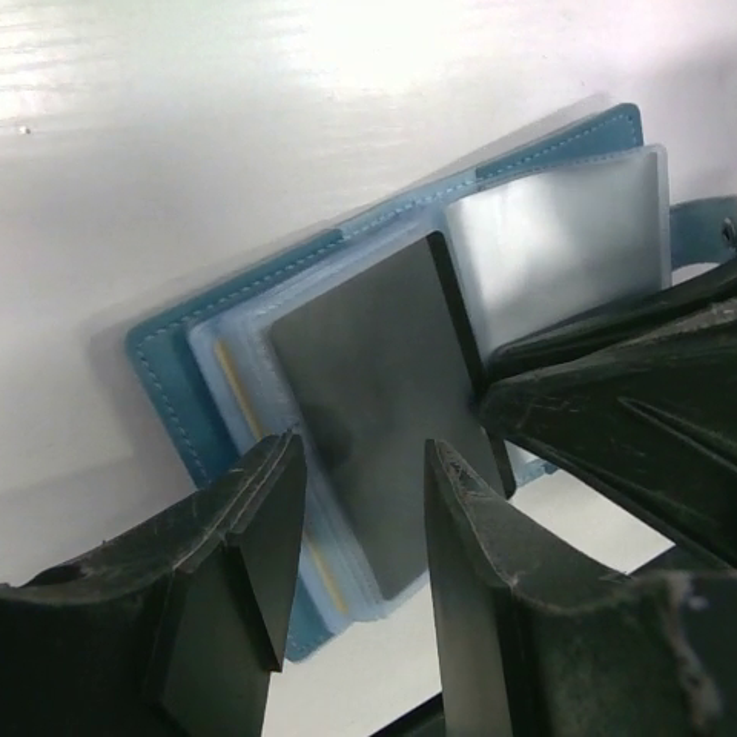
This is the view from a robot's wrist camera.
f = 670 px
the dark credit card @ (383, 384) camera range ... 0.171m
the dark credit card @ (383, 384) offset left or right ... 0.005m right
